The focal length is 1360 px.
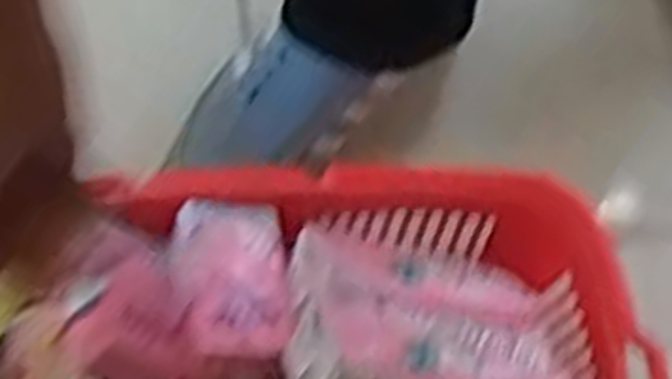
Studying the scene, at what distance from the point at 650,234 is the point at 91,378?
451 mm

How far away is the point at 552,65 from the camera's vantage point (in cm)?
96.9

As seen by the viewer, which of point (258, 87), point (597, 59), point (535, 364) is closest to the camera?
point (535, 364)

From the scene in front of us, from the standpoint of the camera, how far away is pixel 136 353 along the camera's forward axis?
2.141ft

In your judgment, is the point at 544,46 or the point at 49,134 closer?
the point at 49,134

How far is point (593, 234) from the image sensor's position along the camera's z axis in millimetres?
705

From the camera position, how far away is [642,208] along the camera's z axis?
94.4cm

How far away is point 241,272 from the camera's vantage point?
0.68 metres

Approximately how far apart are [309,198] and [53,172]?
0.21 metres

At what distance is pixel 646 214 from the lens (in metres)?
0.94

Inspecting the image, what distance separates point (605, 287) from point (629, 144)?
0.849ft

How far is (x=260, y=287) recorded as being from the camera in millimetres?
673

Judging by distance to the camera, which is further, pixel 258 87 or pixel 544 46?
pixel 544 46

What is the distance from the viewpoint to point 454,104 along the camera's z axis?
0.96 metres

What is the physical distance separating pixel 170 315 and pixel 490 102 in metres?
0.37

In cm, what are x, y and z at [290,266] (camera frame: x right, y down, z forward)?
(-2.2, 3.8, 67.6)

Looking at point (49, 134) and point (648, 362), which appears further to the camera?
point (648, 362)

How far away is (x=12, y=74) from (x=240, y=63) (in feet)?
1.43

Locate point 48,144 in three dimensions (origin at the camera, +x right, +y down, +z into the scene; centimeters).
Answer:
(-10.7, -1.7, 50.5)

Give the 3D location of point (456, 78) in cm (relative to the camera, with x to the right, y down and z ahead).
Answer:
(8.7, -8.0, 98.2)

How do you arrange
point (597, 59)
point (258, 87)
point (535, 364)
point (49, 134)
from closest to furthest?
point (49, 134)
point (535, 364)
point (258, 87)
point (597, 59)

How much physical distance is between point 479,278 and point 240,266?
0.12 metres

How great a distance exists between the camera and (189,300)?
2.183 ft
